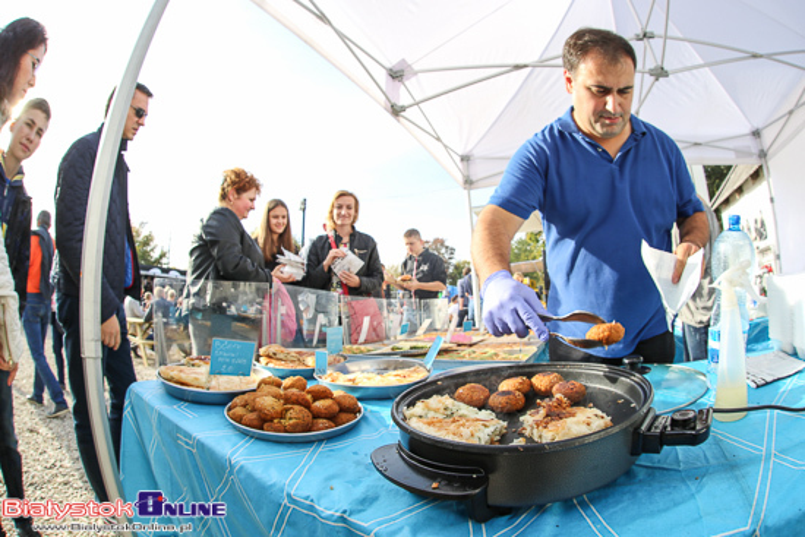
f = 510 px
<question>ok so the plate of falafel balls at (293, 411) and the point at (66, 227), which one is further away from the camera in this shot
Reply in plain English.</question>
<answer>Probably the point at (66, 227).</answer>
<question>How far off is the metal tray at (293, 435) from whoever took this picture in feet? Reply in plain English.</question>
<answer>The camera is 3.5 feet from the metal tray at (293, 435).</answer>
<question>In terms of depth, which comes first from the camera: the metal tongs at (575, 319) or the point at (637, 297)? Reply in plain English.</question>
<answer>The metal tongs at (575, 319) is closer.</answer>
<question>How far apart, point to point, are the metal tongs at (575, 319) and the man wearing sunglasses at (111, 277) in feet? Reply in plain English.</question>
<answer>Around 6.1 feet, point to point.</answer>
